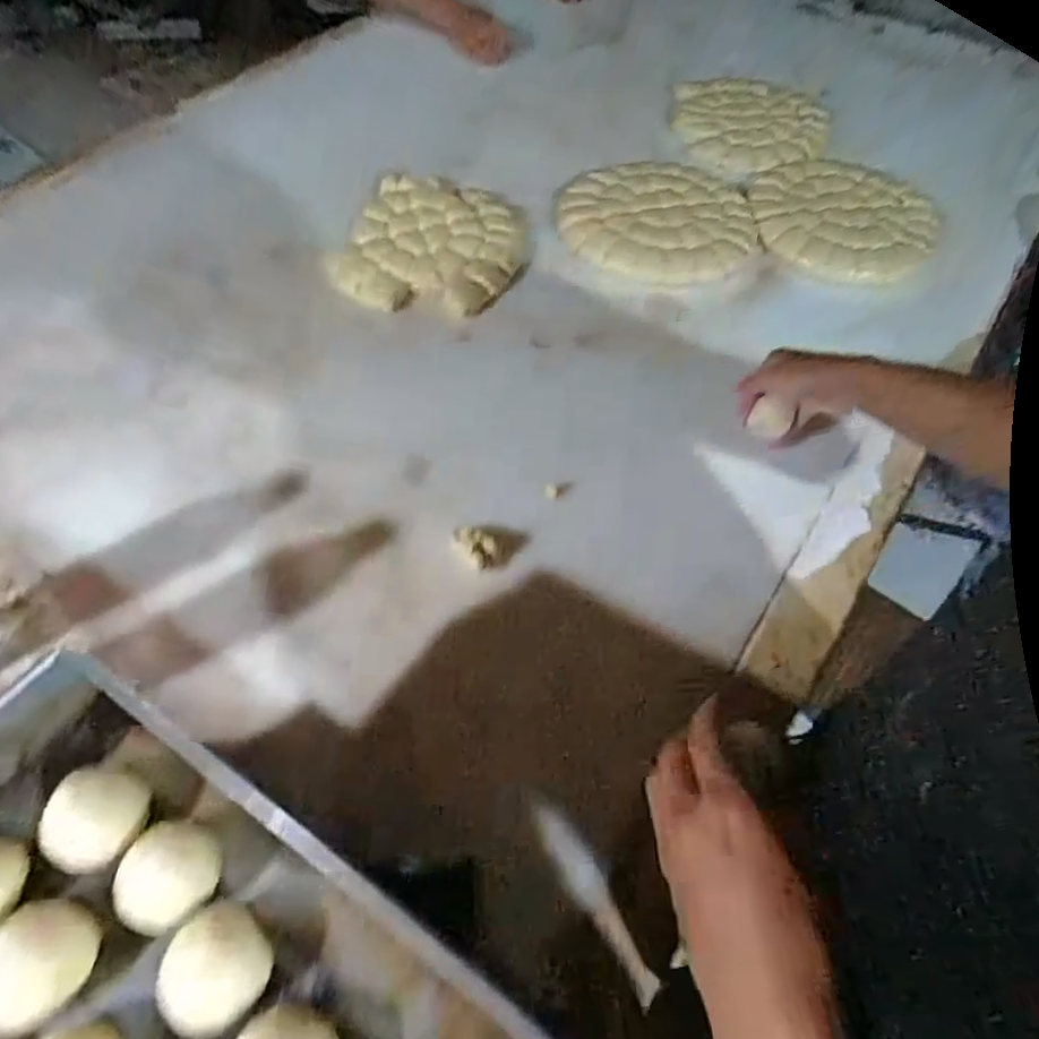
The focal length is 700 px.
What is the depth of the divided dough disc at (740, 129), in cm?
105.2
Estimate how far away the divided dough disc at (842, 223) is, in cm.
95.8
